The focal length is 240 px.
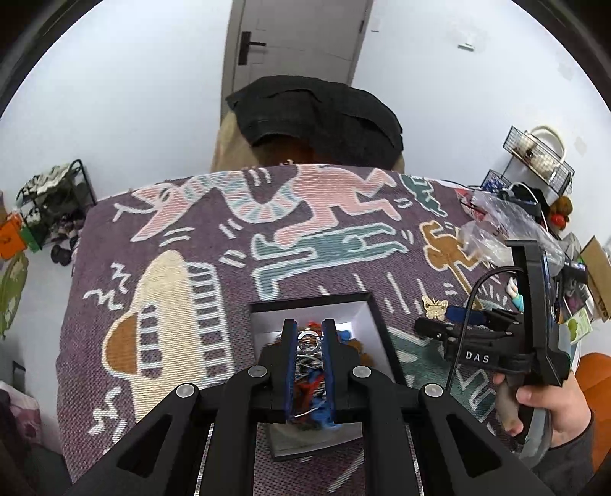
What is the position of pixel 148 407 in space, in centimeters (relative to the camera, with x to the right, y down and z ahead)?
(-13.8, 12.3, 14.1)

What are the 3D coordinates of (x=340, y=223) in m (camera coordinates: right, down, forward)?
(0.049, -0.062, 0.338)

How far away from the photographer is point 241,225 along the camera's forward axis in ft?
0.990

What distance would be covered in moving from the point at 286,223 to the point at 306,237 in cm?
3.6

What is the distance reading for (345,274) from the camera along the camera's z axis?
0.910ft

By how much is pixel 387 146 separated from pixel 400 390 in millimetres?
608

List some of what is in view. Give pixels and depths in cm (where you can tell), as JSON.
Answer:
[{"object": "open black box", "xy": [376, 317], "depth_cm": 18.4}, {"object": "butterfly", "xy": [434, 307], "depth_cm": 26.4}, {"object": "small silver ring", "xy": [308, 340]}]

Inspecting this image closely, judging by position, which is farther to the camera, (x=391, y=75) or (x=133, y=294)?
(x=391, y=75)

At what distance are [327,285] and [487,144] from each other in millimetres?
951

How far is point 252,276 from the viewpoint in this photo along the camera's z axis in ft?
0.831

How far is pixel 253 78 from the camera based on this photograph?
1.065 metres

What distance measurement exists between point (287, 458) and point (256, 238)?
24.4 cm

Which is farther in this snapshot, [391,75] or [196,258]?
[391,75]

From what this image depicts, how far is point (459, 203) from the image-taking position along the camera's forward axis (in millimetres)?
478

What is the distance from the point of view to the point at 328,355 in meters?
0.092

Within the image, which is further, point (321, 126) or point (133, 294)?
point (321, 126)

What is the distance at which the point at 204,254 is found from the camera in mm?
260

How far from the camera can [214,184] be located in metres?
0.318
